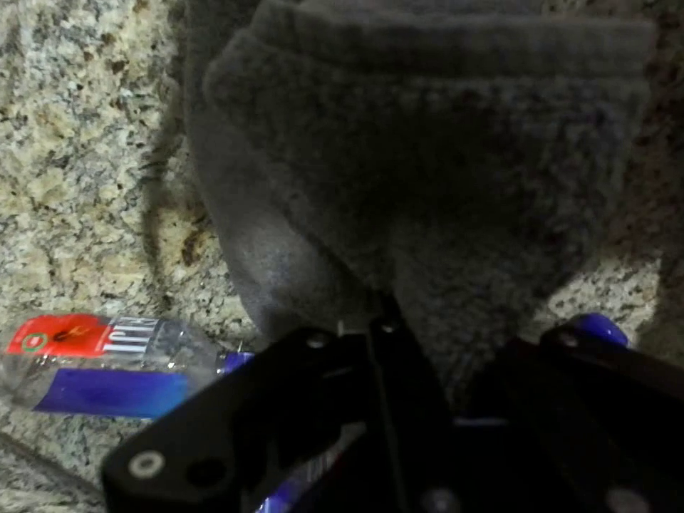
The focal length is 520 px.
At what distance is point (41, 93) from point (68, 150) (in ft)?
0.121

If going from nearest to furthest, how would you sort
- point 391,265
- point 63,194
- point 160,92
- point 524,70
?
1. point 524,70
2. point 391,265
3. point 160,92
4. point 63,194

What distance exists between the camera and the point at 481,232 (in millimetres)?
108

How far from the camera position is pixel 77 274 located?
376 millimetres

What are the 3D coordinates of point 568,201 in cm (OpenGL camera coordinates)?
(4.2, 1.0, -9.9)

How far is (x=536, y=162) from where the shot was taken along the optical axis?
9.6 cm

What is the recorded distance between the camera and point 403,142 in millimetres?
105

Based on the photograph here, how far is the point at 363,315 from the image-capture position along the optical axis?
15.0cm

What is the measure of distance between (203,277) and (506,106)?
1.044 feet

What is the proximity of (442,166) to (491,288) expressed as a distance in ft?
0.088

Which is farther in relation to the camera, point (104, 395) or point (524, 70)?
point (104, 395)

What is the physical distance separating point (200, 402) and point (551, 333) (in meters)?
0.084

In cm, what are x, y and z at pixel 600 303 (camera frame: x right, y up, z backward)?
(19.1, -3.5, -39.8)

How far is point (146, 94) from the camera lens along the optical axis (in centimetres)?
31.4

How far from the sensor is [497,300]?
0.356ft

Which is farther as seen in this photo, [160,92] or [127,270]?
[127,270]

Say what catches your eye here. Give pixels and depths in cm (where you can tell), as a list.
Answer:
- clear bottle (106, 367)
- blue cap (600, 327)
- grey towel (425, 178): 10.9 cm

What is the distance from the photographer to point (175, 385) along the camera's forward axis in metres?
0.383
